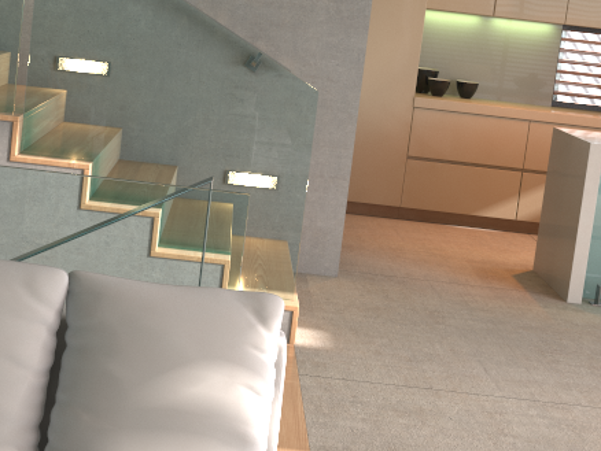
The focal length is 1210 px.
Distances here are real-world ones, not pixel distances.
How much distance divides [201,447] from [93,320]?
0.35 meters

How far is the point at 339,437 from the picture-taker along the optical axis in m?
4.31

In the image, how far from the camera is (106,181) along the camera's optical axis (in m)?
3.15

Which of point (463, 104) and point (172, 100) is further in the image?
point (463, 104)

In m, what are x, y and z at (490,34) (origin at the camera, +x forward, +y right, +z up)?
(9.21, 1.44, 1.45)

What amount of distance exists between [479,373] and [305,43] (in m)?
2.16

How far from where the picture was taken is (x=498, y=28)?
30.2 feet

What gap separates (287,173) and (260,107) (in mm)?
313

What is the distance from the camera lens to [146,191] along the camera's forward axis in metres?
3.16

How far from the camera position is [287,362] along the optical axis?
5097 millimetres

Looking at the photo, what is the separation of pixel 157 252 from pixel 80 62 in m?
2.21

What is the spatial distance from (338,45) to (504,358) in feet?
6.45

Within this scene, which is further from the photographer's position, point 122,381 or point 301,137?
point 301,137

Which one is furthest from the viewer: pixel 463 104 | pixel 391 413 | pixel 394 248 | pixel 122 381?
pixel 463 104

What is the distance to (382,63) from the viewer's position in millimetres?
8599

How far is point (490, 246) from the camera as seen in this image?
827 cm

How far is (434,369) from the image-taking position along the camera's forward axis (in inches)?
208

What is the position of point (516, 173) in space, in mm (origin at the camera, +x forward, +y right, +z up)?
(8795, 1549, 380)

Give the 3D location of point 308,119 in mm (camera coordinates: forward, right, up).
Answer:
(5273, 32, 462)

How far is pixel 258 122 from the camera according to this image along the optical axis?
5263mm

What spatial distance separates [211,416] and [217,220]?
78 cm

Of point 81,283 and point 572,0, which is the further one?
point 572,0

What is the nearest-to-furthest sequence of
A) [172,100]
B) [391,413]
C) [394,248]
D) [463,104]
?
[391,413] < [172,100] < [394,248] < [463,104]
